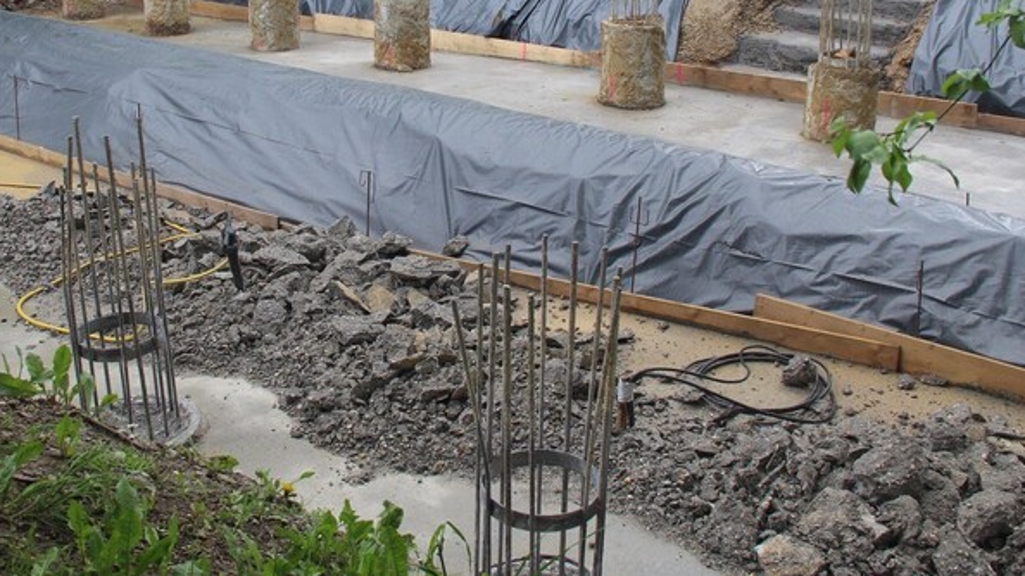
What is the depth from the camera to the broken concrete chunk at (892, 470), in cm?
611.3
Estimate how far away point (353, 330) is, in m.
7.973
